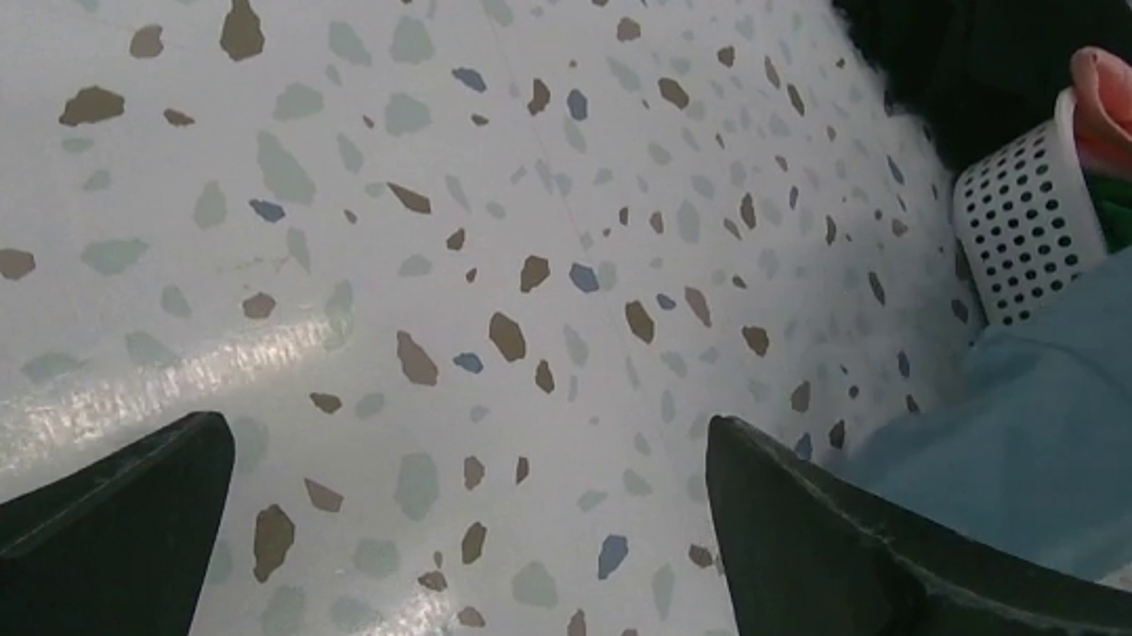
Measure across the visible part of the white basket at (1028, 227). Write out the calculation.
Actual span ≈ 7.8 cm
Edge pixels: (957, 225), (1088, 196)
Span in the image = √((1088 - 957)² + (225 - 196)²) = 134 px
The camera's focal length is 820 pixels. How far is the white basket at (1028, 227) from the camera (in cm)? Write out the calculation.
Distance from the camera = focal length × actual span / span in the image = 820 × 7.8 / 134 = 47.7 cm
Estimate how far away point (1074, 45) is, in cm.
60.8
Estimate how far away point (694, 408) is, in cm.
34.8
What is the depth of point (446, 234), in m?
0.30
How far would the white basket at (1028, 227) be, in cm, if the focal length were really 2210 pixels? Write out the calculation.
Distance from the camera = focal length × actual span / span in the image = 2210 × 7.8 / 134 = 128.6 cm
